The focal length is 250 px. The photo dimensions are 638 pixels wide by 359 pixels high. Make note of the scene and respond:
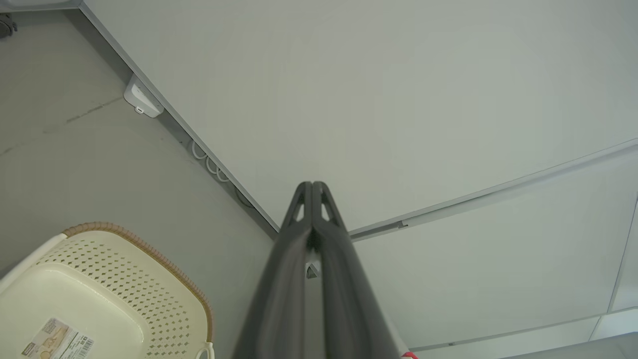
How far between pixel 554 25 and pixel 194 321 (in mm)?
942

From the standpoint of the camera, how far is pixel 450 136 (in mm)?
662

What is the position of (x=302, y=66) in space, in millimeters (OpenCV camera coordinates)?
(-36, -245, 570)

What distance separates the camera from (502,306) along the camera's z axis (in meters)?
1.17

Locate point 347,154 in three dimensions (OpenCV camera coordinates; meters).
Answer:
(0.084, -0.049, 0.705)

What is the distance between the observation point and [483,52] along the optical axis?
21.24 inches

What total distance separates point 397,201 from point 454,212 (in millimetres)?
208

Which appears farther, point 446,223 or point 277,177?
point 446,223

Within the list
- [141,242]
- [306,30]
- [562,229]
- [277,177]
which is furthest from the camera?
[562,229]

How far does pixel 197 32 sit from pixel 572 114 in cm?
94.8

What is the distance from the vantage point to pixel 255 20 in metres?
0.52

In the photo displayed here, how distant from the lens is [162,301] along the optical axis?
1.421 feet

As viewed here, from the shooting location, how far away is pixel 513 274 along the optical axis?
40.03 inches

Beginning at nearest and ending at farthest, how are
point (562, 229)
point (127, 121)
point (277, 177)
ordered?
1. point (127, 121)
2. point (277, 177)
3. point (562, 229)

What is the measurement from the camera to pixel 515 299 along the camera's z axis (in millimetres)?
1133

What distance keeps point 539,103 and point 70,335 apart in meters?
1.06

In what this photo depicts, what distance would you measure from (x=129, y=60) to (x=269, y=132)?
1.215 feet

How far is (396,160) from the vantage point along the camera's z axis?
712 mm

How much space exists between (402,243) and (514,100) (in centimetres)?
58.7

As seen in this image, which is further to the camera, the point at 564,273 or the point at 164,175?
the point at 564,273

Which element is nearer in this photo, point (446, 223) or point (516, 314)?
point (446, 223)

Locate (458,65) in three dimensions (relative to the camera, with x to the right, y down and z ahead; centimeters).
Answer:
(32.4, -24.6, 55.7)

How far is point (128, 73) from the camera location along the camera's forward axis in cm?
64.3
